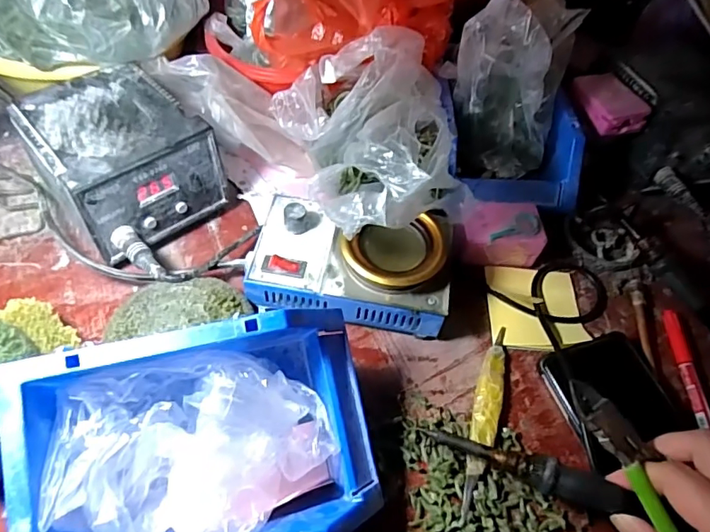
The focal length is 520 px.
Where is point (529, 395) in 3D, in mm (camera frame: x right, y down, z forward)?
(130, 97, 385)

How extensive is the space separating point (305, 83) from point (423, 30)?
0.145 metres

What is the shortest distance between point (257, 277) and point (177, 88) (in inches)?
8.00

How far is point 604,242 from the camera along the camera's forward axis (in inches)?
18.54

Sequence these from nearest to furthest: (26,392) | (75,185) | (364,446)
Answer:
(26,392)
(364,446)
(75,185)

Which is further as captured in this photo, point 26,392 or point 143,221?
point 143,221

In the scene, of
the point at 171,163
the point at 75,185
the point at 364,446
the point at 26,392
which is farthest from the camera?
the point at 171,163

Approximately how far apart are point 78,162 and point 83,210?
0.035m

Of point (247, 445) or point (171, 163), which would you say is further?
point (171, 163)

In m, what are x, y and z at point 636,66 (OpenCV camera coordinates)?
(0.273, -0.193, 0.501)

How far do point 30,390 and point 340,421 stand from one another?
163 millimetres

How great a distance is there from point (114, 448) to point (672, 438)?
30.5 centimetres

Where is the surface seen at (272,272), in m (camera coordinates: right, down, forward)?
(-0.061, 0.005, 0.383)

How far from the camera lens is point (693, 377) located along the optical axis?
1.289 ft

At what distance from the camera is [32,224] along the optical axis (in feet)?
1.470

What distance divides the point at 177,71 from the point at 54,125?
11.4cm

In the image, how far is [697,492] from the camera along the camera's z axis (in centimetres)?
25.9

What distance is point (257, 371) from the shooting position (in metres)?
0.296

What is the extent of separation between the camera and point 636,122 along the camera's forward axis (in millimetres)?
470

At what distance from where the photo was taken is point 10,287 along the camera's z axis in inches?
16.11

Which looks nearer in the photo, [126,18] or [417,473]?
[417,473]

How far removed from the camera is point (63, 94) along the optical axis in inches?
16.58

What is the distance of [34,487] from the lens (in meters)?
0.245
